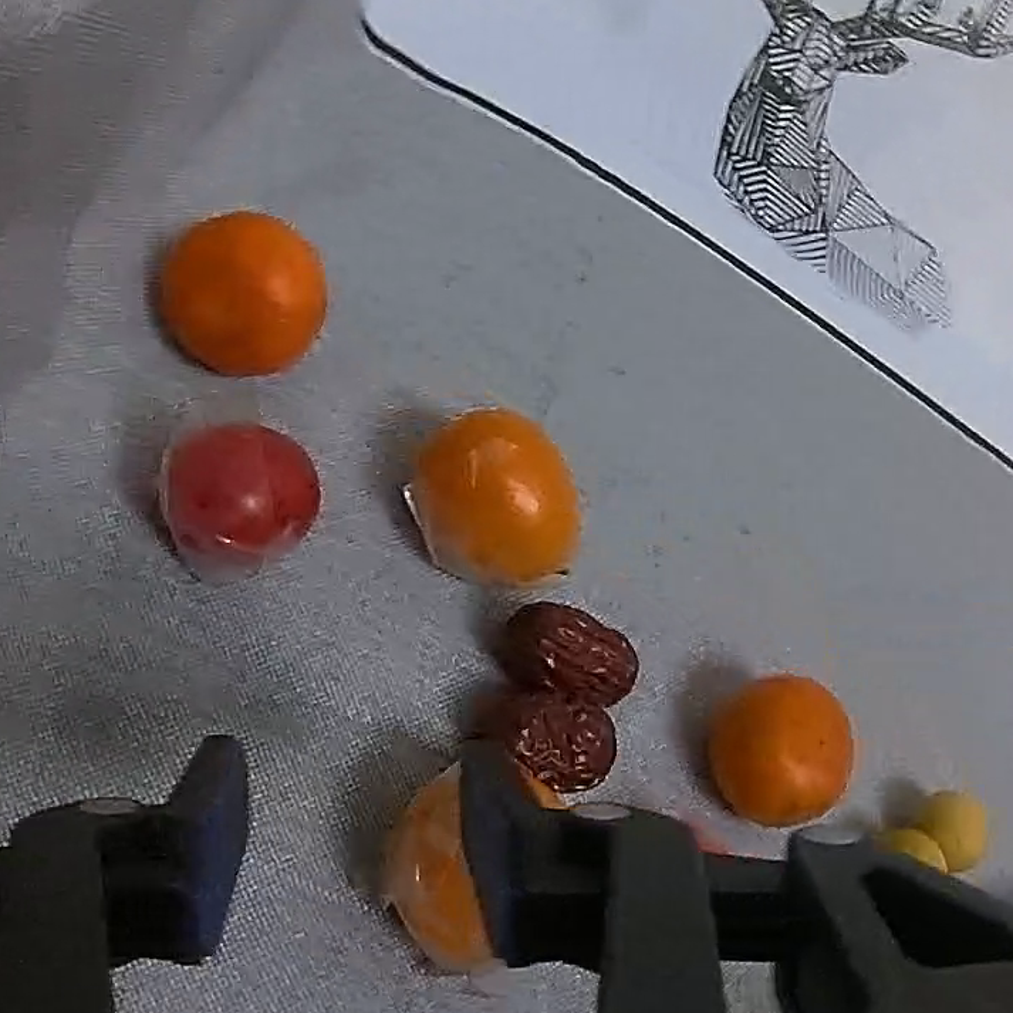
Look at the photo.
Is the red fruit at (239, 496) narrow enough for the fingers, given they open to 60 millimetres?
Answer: Yep.
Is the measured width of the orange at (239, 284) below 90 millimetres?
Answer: Yep.
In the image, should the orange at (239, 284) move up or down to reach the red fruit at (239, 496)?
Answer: down
